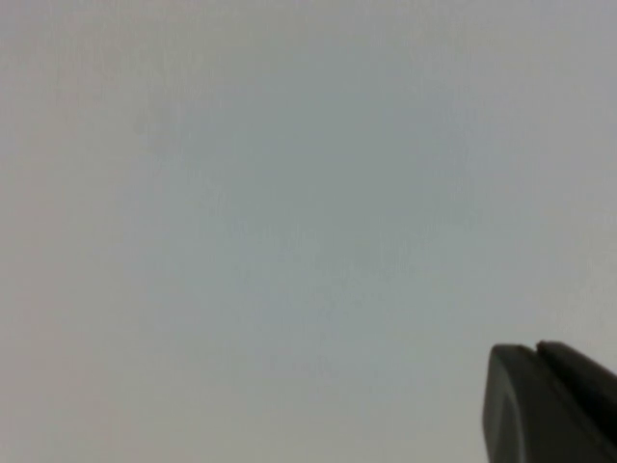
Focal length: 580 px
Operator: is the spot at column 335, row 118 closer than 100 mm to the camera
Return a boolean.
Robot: false
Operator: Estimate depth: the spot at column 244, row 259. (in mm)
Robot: Along the camera's viewing axis, the spot at column 244, row 259 is 339 mm out.
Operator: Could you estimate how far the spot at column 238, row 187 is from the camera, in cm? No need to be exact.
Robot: From the lens, the spot at column 238, row 187 is about 33 cm away.
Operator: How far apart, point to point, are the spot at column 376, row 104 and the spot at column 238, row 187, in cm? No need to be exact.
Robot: Between the spot at column 376, row 104 and the spot at column 238, row 187, the distance is 9 cm.
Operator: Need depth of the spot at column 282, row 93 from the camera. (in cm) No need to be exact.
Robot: The camera sees the spot at column 282, row 93 at a depth of 32 cm.
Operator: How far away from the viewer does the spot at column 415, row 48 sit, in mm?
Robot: Along the camera's viewing axis, the spot at column 415, row 48 is 315 mm out.
